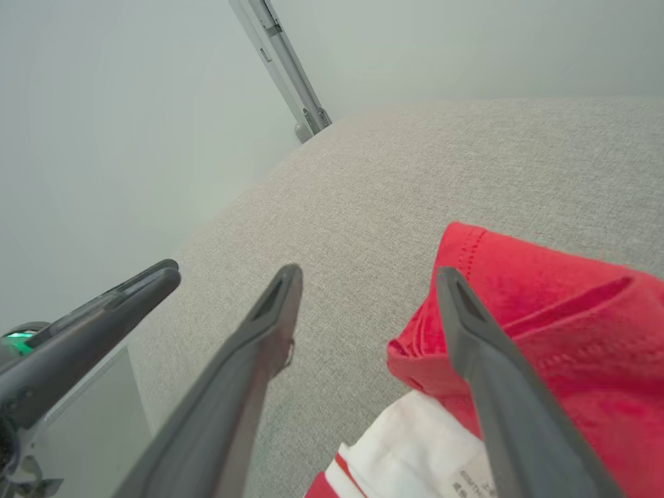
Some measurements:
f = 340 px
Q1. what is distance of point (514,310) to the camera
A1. Its depth is about 13.0 centimetres.

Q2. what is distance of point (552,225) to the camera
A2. Its depth is about 20.8 centimetres.

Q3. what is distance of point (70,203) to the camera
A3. Its depth is about 67.2 centimetres.

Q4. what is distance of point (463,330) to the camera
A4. Its depth is about 8.1 centimetres.

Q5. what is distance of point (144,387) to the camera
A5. Its depth is about 32.4 centimetres.

